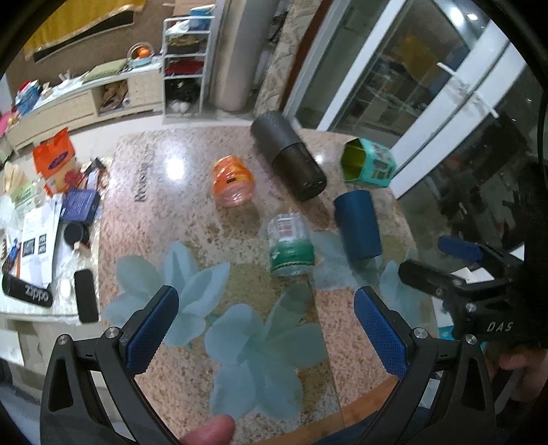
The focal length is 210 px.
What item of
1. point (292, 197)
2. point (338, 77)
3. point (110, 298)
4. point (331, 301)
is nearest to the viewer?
point (110, 298)

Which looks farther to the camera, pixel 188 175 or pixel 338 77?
pixel 338 77

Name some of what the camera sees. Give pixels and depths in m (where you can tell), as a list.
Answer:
- dark cylinder [287, 155]: 0.318 m
- green-capped clear jar [291, 244]
- blue cup [358, 226]: 0.305 m
- table [192, 164]: 0.332 m

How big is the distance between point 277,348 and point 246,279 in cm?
10.5

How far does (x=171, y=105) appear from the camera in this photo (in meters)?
1.275

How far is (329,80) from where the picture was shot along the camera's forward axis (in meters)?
1.232

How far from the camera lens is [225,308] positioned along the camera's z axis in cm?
25.3

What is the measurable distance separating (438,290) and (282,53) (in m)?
1.478

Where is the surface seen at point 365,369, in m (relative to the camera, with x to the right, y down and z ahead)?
(0.156, 0.230, 0.257)

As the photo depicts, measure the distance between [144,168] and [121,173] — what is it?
44 millimetres

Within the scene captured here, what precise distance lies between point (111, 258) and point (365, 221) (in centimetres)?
38.3

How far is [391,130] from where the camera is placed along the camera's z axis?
211.5 cm

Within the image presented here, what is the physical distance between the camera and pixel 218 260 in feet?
0.910

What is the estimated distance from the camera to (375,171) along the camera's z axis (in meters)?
0.355

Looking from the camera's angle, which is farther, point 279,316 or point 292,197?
point 292,197

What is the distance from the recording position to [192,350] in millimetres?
217

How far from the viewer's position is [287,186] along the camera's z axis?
34.0cm

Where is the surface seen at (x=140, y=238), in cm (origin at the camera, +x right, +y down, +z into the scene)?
(-18.2, 1.5, 25.7)
